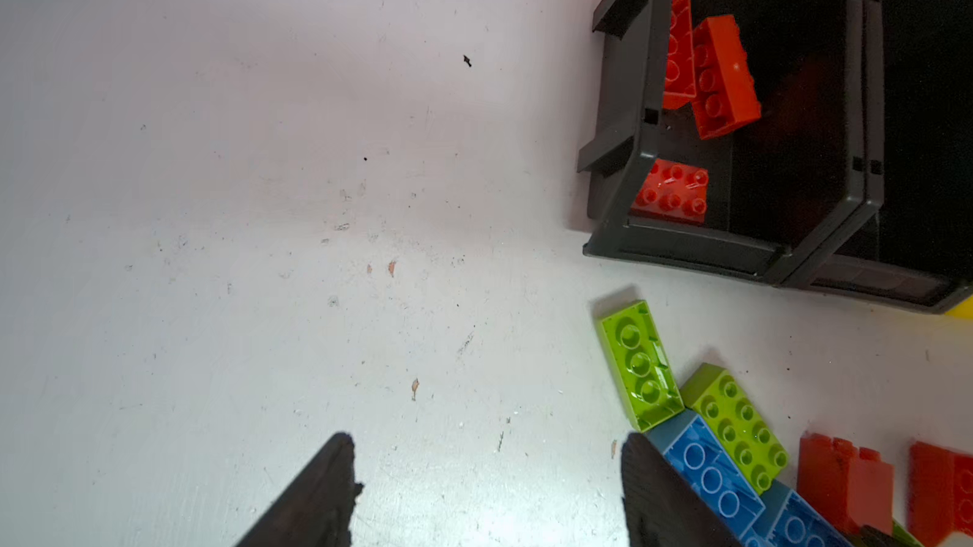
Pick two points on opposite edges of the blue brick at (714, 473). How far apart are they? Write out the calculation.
Actual size: about 7.1 cm
Edge pixels: (668, 419), (754, 520)
Size in pixels = sqrt((754 - 668)^2 + (520 - 419)^2) = 133 px
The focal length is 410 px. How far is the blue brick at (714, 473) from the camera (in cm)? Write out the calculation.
Depth = focal length * actual size / size in pixels = 410 * 7.1 / 133 = 21.9 cm
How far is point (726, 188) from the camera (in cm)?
27.7
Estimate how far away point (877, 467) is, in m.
0.241
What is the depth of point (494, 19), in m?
0.265
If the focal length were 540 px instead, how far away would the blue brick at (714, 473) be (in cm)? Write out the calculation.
Depth = focal length * actual size / size in pixels = 540 * 7.1 / 133 = 28.8 cm
